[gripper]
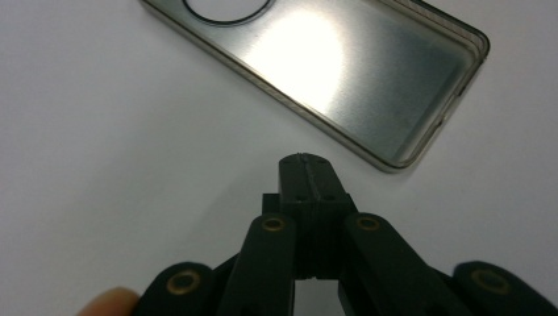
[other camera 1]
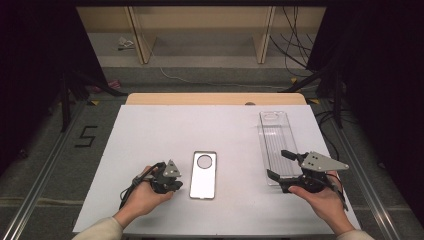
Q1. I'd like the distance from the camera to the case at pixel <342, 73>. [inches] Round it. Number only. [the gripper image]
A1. 6

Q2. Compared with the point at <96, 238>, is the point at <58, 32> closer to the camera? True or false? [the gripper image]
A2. False

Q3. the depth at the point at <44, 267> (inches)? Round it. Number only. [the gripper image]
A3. 5

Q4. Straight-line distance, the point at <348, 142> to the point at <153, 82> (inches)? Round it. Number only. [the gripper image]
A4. 4

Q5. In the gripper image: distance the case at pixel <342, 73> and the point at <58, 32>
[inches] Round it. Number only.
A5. 6

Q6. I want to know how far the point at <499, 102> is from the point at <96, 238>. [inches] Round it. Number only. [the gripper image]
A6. 8

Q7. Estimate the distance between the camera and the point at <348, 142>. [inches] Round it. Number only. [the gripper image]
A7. 5

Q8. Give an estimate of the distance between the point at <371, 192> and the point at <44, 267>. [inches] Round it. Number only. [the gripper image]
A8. 6

